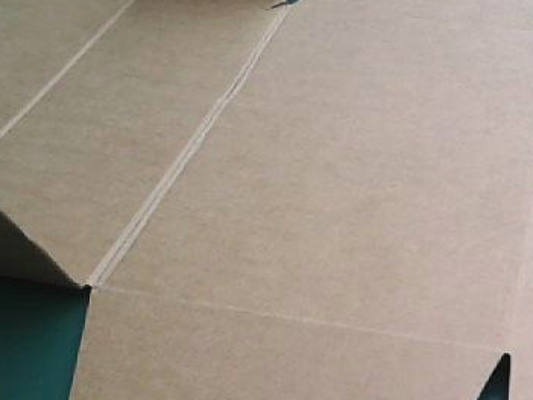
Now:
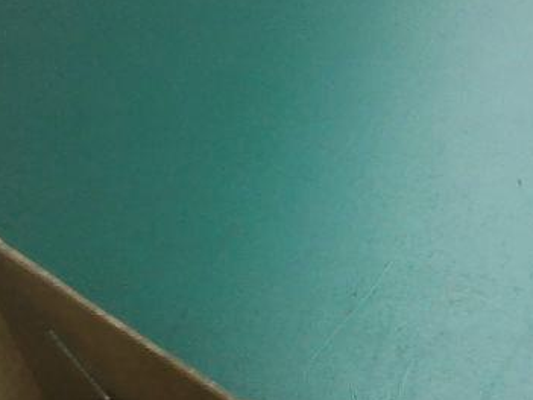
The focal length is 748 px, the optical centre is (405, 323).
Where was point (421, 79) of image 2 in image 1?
out of view
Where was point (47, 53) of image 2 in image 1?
out of view
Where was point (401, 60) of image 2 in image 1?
out of view
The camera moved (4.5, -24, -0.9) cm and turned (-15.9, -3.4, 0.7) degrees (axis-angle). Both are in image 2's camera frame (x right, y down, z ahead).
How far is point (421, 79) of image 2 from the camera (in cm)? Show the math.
Same point in image 1: out of view, so can't triangulate
Depth by eye ≈ 46.3 cm
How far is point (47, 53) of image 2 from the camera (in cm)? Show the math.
Same point in image 1: out of view, so can't triangulate
Depth by eye ≈ 47.3 cm
